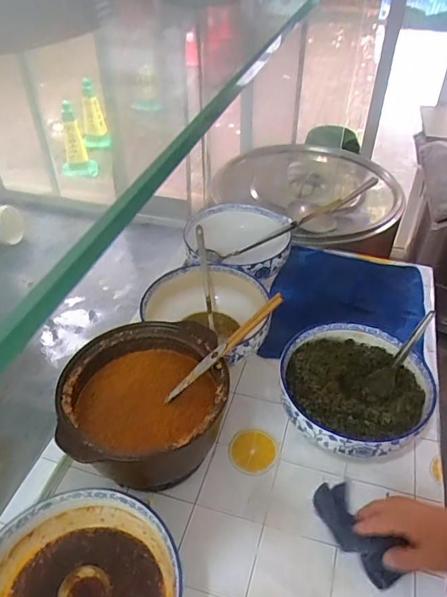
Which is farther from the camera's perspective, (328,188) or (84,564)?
(328,188)

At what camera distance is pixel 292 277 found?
1.018 m

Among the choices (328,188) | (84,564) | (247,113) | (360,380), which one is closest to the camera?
(84,564)

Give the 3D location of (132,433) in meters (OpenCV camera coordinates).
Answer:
(-0.124, 0.184, 0.629)

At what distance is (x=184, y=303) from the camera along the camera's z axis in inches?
36.18

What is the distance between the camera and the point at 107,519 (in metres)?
0.587

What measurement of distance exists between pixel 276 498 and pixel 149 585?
0.199 meters

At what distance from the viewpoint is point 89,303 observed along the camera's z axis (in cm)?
197.9

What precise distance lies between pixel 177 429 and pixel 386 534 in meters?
0.288

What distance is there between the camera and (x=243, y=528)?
0.619 metres

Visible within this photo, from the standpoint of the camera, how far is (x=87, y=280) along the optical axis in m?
2.129

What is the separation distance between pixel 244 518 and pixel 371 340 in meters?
0.345

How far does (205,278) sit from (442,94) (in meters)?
1.292

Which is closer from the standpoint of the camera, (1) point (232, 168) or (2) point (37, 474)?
(2) point (37, 474)

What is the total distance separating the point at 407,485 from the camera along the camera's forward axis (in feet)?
2.406

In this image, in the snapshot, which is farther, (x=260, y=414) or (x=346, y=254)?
(x=346, y=254)

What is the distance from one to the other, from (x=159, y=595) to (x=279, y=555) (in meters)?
0.160

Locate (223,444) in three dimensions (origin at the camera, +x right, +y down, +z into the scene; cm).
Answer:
(0.0, 22.4, 70.4)

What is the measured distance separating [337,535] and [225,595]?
0.511ft

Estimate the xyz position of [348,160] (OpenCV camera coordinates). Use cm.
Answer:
(38.1, -42.1, 139.6)

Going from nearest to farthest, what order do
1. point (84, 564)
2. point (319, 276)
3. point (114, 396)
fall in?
point (84, 564) → point (114, 396) → point (319, 276)

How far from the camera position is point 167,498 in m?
0.651

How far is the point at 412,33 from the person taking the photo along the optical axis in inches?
65.13
